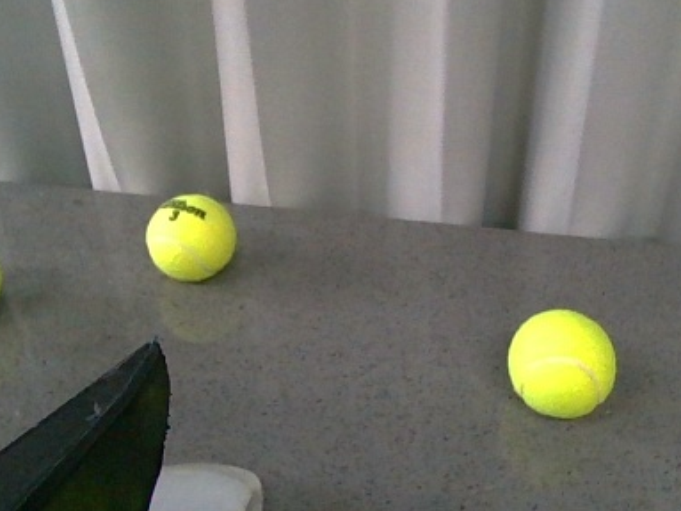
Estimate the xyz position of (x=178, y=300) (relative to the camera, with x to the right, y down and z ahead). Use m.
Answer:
(-0.128, 0.035, 0.581)

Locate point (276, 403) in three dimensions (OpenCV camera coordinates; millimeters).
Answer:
(-42, 97, 482)

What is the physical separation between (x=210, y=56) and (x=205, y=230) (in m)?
0.181

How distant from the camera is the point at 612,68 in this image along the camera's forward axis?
0.545m

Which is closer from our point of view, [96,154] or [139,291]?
[139,291]

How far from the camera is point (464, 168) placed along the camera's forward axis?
0.640 m

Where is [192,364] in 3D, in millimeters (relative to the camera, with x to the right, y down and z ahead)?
(-104, 76, 517)

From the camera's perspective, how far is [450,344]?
524 millimetres

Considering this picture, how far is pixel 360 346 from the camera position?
1.725 ft

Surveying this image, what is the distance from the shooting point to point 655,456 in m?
0.432

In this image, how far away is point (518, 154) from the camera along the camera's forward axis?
64.3 centimetres

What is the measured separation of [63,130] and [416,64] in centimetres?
37.1

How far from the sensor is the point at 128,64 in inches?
25.61

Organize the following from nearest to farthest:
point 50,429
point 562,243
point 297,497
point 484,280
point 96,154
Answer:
point 50,429
point 297,497
point 484,280
point 562,243
point 96,154

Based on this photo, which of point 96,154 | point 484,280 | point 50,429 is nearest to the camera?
point 50,429

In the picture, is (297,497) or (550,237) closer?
(297,497)

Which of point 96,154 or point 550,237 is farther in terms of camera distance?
point 96,154

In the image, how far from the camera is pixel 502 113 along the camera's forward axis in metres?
0.619

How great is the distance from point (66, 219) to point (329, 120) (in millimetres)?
265

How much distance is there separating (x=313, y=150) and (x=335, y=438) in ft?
1.014

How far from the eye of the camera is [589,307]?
55.6 centimetres

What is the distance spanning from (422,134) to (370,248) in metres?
0.112

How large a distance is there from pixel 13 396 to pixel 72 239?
0.194 m
